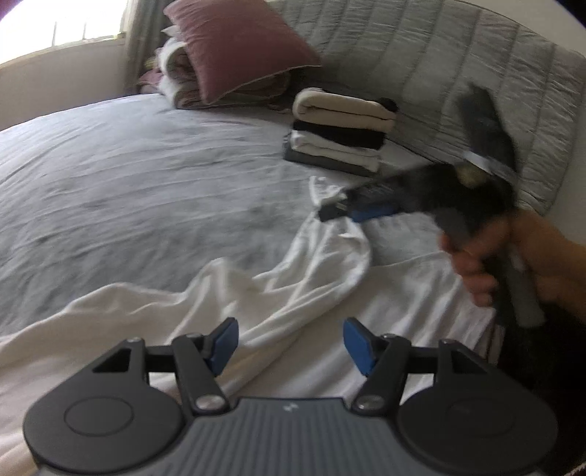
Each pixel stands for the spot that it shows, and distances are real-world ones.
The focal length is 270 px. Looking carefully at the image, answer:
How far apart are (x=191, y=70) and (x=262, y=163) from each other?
2.166ft

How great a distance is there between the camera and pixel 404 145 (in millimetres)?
725

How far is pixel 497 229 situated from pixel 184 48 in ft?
3.400

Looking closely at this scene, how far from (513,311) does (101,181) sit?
510 millimetres

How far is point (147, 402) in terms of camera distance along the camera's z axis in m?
0.055

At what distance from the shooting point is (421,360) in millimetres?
83

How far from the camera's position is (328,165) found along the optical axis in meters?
0.498

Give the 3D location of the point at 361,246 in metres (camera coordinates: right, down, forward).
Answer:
(0.077, -0.012, 0.292)

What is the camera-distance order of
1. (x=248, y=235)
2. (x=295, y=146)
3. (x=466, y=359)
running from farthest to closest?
(x=295, y=146), (x=248, y=235), (x=466, y=359)

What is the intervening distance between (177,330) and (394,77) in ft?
2.972

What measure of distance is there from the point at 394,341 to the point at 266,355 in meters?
0.104

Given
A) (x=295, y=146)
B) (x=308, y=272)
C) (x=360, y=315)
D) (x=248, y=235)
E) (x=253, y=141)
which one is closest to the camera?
(x=360, y=315)

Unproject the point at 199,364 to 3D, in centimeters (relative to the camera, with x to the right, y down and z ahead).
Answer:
(-2.8, 3.3, 7.7)

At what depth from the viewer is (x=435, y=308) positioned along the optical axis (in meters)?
0.233

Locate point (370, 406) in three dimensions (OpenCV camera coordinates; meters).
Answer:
(0.019, 0.036, 0.058)

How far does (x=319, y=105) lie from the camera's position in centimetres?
43.7

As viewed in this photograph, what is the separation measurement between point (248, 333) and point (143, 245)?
0.140 metres

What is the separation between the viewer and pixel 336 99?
0.428 meters

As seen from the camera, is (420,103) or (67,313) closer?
(67,313)

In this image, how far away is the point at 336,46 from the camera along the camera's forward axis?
2.709ft

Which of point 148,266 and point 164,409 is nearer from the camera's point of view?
point 164,409

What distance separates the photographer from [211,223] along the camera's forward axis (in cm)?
28.1

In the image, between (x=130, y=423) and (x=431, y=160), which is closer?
(x=130, y=423)
